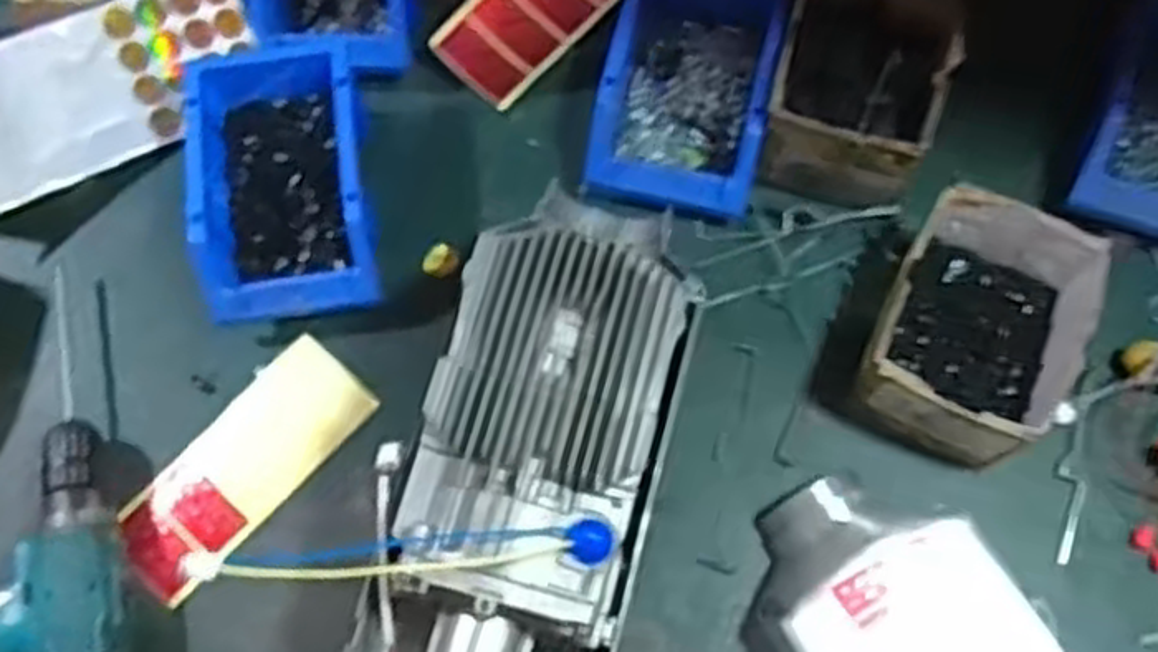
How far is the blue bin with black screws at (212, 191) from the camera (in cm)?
80.0
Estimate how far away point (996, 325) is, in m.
0.70
